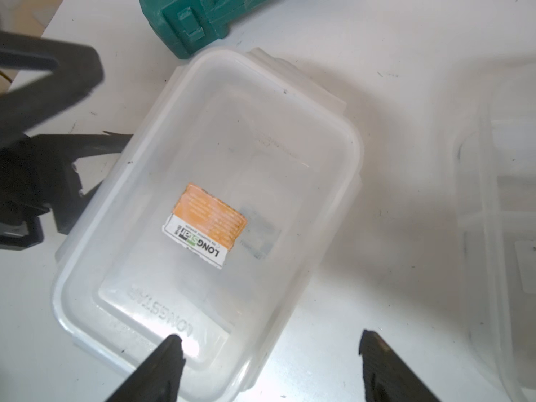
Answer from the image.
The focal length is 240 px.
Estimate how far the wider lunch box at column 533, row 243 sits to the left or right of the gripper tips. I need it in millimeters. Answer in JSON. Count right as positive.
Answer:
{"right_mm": 198}
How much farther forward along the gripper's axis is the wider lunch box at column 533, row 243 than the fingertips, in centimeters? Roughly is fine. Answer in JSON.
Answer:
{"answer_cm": 9}
